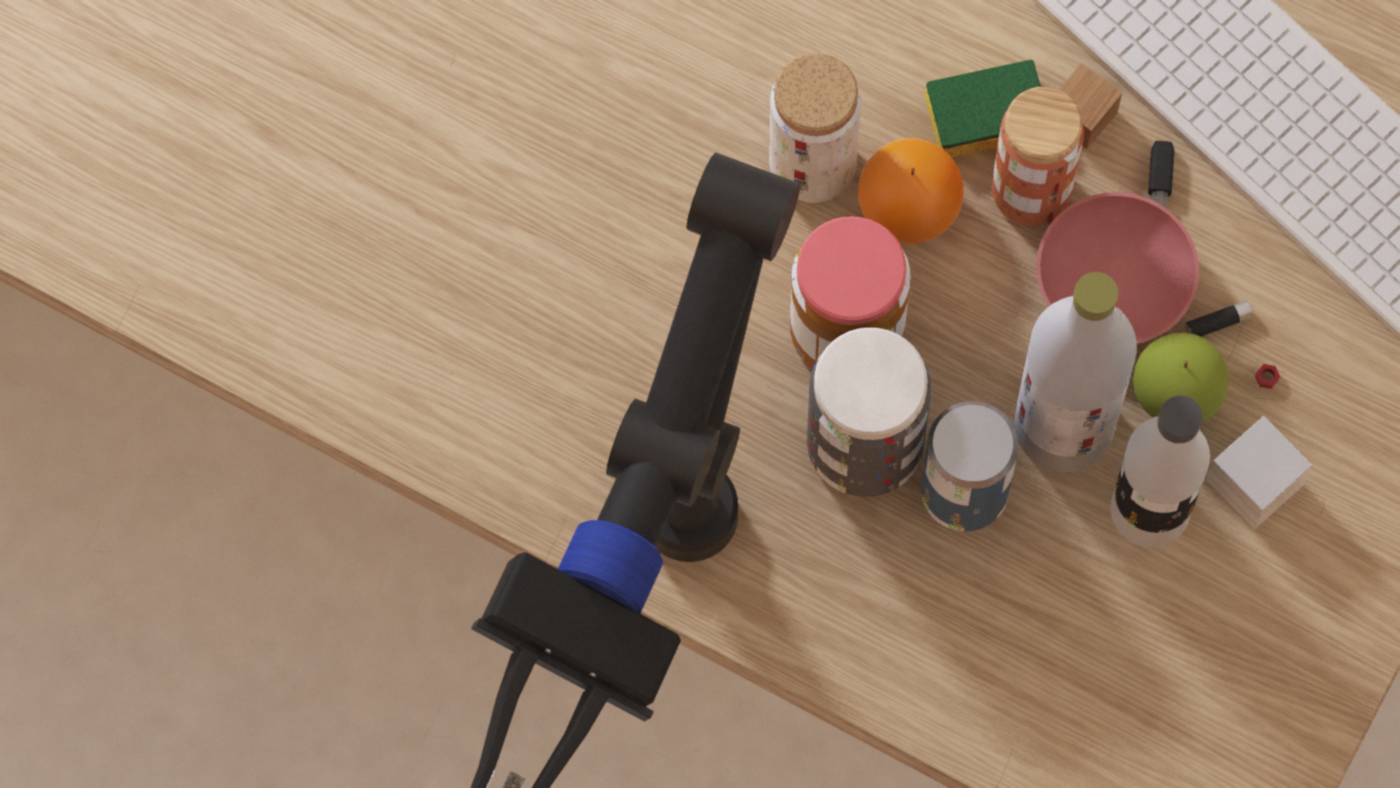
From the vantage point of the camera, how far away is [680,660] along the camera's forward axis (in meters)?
3.74

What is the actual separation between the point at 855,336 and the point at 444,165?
39.6 cm

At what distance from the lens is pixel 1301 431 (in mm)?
3148

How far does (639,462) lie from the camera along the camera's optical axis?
2784 mm

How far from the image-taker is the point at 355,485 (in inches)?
149.48

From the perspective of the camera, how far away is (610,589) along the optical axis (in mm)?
2741

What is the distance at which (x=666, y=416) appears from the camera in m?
2.79

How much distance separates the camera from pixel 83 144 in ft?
10.60

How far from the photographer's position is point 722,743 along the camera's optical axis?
371.9 centimetres

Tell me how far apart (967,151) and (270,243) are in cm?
54.1

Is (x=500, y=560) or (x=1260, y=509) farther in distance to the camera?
(x=500, y=560)

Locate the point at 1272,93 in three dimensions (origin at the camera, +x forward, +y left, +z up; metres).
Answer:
(3.214, -0.441, 0.232)

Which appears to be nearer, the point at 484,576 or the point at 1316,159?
the point at 1316,159

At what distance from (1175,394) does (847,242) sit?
273 mm

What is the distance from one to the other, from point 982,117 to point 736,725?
2.475 ft

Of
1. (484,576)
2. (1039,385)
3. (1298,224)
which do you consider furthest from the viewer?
(484,576)

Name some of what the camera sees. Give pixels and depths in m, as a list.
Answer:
- can [969, 466]: 3.015 m
- sponge [976, 105]: 3.201 m

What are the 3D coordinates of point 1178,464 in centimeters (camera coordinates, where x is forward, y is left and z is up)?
(296.2, -34.0, -5.0)
